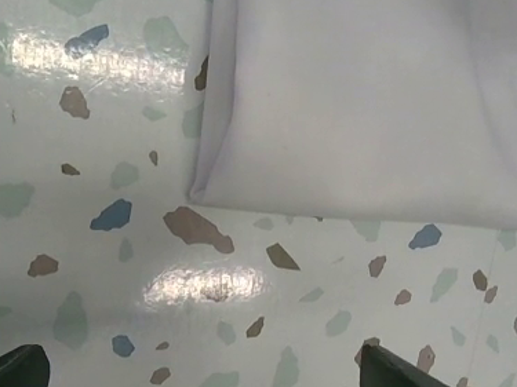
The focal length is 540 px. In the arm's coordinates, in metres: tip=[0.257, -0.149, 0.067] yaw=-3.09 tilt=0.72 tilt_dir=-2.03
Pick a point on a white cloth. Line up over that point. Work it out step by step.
White cloth: pixel (404, 76)
Where the gripper would land: (144, 298)
Error right in the image ≈ 0.115 m
Error up in the image ≈ 0.085 m
Image right, in the arm's axes = (cos(yaw), sin(yaw)) = (cos(-3.09), sin(-3.09)) = (-0.999, -0.052)
Image up, in the arm's axes = (-sin(yaw), cos(yaw)) = (0.052, -0.999)
Move = error right × image right + error up × image up = 0.115 × (-0.999, -0.052) + 0.085 × (0.052, -0.999) = (-0.110, -0.091) m
Goal = tip + move = (0.257, -0.149) + (-0.110, -0.091) = (0.147, -0.240) m
Length of the move = √((-0.110)² + (-0.091)²) = 0.143 m
Lined up already (within 0.02 m)? 0.143 ≥ 0.02, so no
